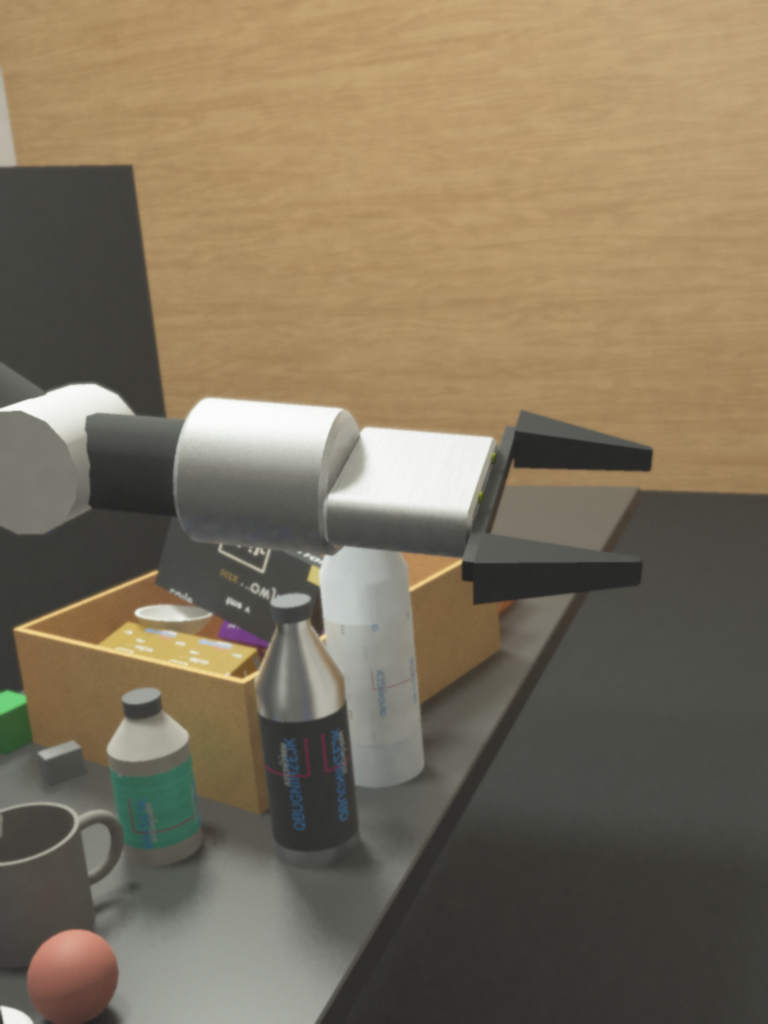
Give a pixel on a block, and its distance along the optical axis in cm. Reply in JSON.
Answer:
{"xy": [61, 763], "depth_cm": 107.3}

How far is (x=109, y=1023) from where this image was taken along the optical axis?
74.8 centimetres

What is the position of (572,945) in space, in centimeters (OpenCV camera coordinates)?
(29.9, 68.8, 186.3)

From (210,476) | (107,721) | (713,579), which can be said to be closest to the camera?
(210,476)

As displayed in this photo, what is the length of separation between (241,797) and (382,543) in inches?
22.68

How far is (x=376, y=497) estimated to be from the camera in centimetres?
47.9

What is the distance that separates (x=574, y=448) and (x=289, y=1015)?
432mm

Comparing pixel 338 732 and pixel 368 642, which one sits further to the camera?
pixel 368 642

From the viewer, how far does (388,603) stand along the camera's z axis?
97.8cm

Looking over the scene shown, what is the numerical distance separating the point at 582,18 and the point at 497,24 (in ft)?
1.038

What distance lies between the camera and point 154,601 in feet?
4.168

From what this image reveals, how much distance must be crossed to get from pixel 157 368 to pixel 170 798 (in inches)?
54.08

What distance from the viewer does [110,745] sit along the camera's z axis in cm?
92.2

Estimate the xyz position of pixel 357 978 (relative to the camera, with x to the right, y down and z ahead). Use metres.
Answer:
(-0.018, 0.315, 0.793)

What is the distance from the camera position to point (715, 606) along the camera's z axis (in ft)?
10.628

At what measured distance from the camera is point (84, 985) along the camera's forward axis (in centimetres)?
72.7

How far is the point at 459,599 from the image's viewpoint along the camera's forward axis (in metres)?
1.217

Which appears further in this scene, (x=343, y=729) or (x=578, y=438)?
(x=343, y=729)
